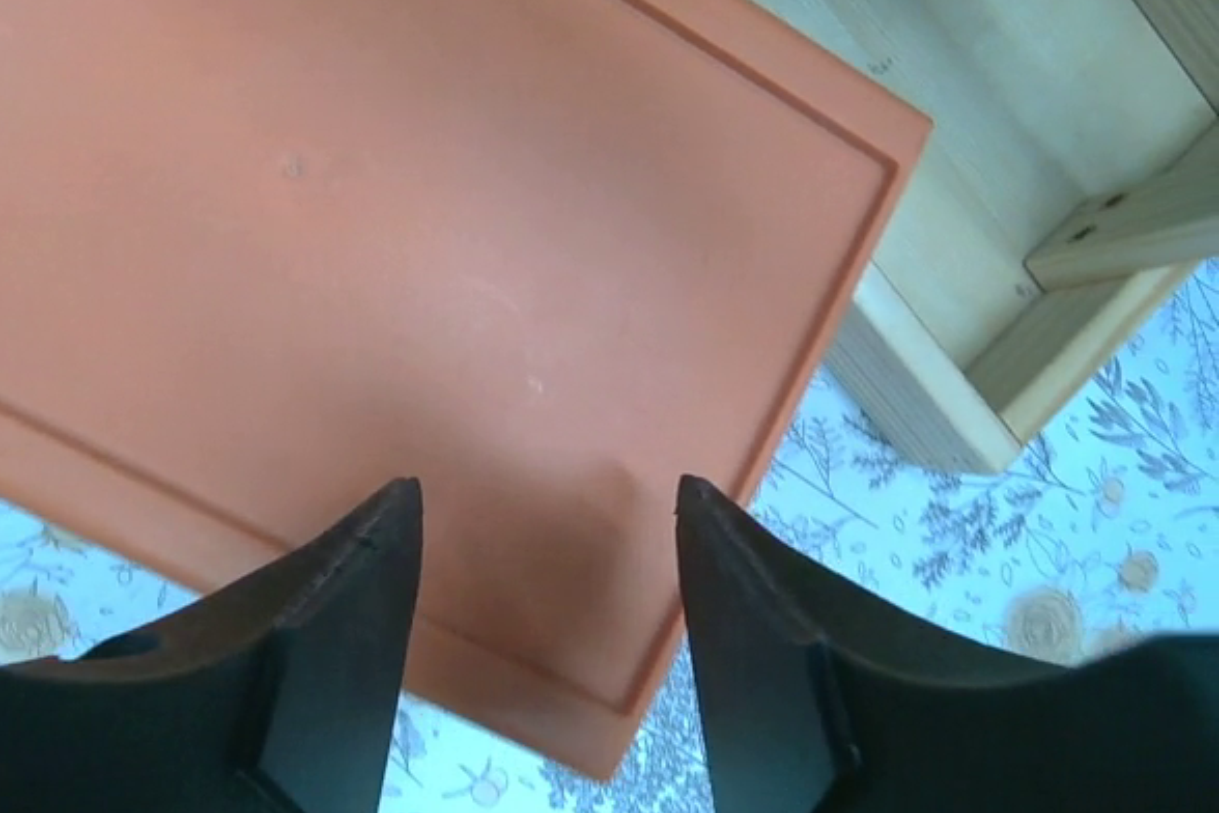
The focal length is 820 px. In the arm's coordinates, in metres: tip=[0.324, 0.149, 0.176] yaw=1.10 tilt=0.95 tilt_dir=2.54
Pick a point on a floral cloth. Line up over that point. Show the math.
Floral cloth: at (1079, 552)
Going straight down, the gripper lands at: (533, 489)
Offset right in the image ≈ 0.266 m
Offset up in the image ≈ -0.037 m
Image right, in the arm's axes = (cos(yaw), sin(yaw)) = (cos(1.10), sin(1.10)) = (0.454, 0.891)
Image up, in the arm's axes = (-sin(yaw), cos(yaw)) = (-0.891, 0.454)
Move = offset right × image right + offset up × image up = 0.266 × (0.454, 0.891) + (-0.037) × (-0.891, 0.454) = (0.154, 0.220) m
Goal = tip + move = (0.324, 0.149) + (0.154, 0.220) = (0.478, 0.369) m
Length of the move = √(0.154² + 0.220²) = 0.269 m
Lined up before moving (within 0.02 m)? 0.269 ≥ 0.02, so no
